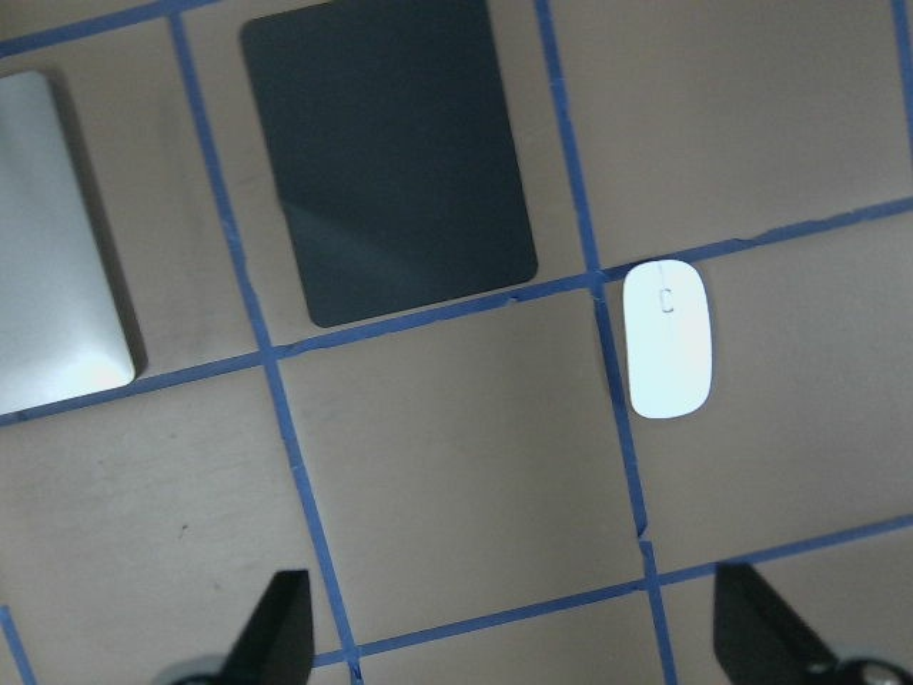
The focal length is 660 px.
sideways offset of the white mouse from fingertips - right: 13.0 centimetres
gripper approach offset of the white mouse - 30.3 centimetres
